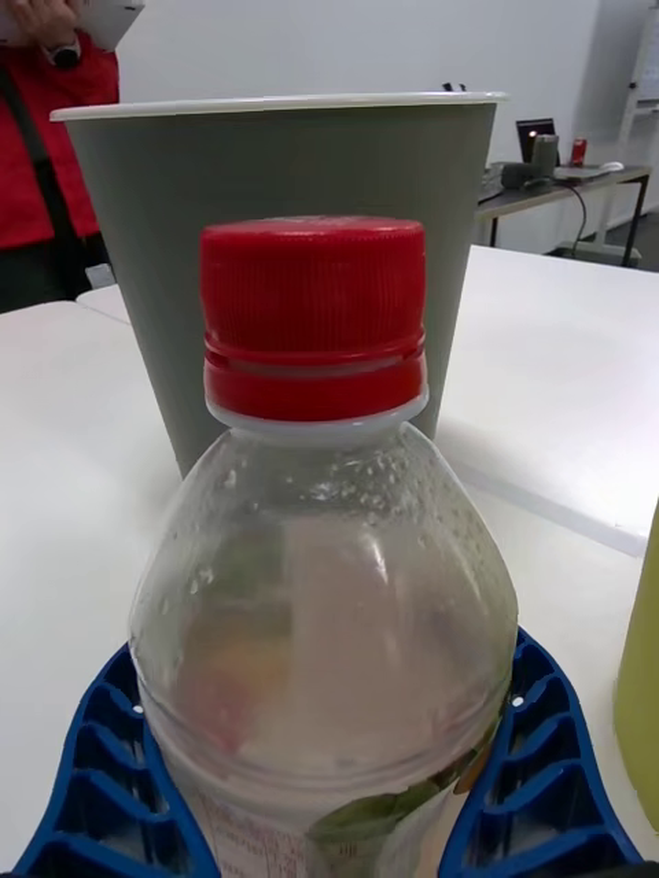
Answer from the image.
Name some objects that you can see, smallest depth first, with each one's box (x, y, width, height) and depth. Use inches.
- gray paper cup: [54, 93, 447, 380], 7.5 in
- red can: [570, 139, 18, 28], 102.4 in

